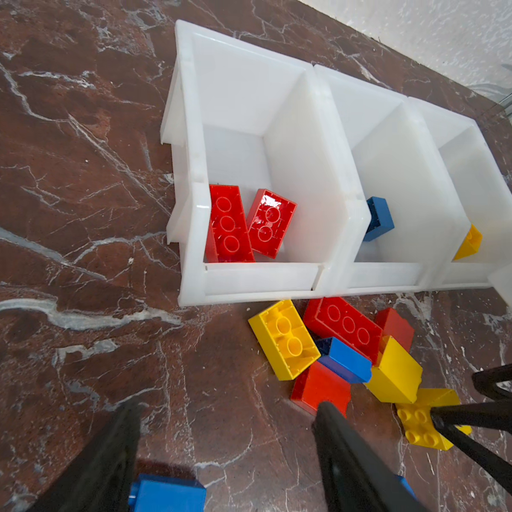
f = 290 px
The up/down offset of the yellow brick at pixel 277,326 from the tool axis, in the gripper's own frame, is 59 mm down.
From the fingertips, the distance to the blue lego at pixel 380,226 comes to 256 mm.
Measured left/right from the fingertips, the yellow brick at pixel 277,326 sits 42 mm to the right.
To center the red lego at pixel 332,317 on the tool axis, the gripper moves 91 mm to the right and 65 mm down.
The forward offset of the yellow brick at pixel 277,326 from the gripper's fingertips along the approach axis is 115 mm.
